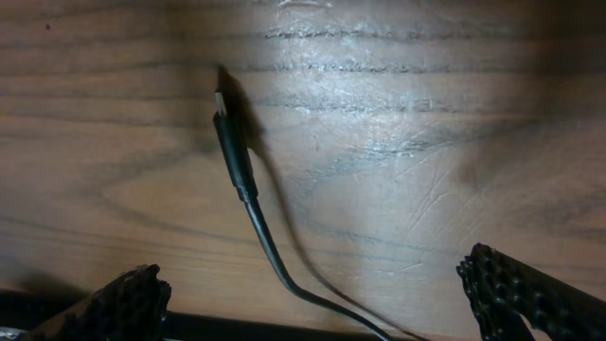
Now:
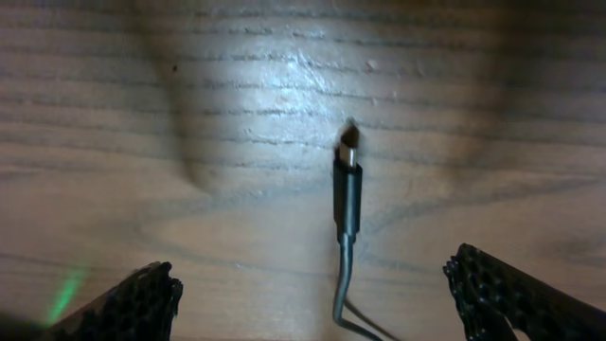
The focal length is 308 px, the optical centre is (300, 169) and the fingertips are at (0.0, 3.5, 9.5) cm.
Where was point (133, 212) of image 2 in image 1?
[87, 177]
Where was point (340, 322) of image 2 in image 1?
[313, 299]
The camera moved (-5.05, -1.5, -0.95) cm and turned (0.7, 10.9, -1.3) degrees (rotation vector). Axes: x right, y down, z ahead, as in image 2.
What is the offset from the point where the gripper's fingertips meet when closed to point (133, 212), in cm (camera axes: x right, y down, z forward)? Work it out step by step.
Same point in image 1: (87, 177)
Lens distortion: small
Without the rotation = (87, 177) rotated by (-0.7, -10.9, 1.3) degrees = (-14, 176)
Parallax in x = -14 - 133 = -147 px
Pixels from centre = -14 - 300 = -314 px
Depth = (focal length * move right - pixels from centre * move ahead) / parallax = (308 * (-5.05) - (-314) * (-0.95)) / (-147) = (-1555.4 - 298.3) / (-147) = -1853.7 / (-147) = 12.6 cm
Right of the camera = (x - centre x) * depth / focal length = (133 - 300) * 12.6 / 308 = -6.8 cm
Down from the camera = (y - centre y) * depth / focal length = (212 - 169) * 12.6 / 308 = 1.8 cm
Offset = (right, down, depth) - fingertips = (-6.8, 1.8, 12.6) - (0.0, 3.5, 9.5) = (-6.8, -1.7, 3.1) cm
If I closed now, would that point be between the fingertips? no
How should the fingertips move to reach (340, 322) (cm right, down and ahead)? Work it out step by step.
Same point in image 1: (313, 299)
Lens distortion: small
Without the rotation = (313, 299) rotated by (-0.7, -10.9, 1.3) degrees = (251, 305)
Parallax in x = 251 - 340 = -89 px
Pixels from centre = 251 - 300 = -49 px
Depth = (focal length * move right - pixels from centre * move ahead) / parallax = (308 * (-5.05) - (-49) * (-0.95)) / (-89) = (-1555.4 - 46.55) / (-89) = -1601.95 / (-89) = 18.0 cm
Right of the camera = (x - centre x) * depth / focal length = (340 - 300) * 18.0 / 308 = 2.3 cm
Down from the camera = (y - centre y) * depth / focal length = (322 - 169) * 18.0 / 308 = 8.9 cm
Offset = (right, down, depth) - fingertips = (2.3, 8.9, 18.0) - (0.0, 3.5, 9.5) = (2.3, 5.4, 8.5) cm
If I closed now, would that point be between the fingertips? no
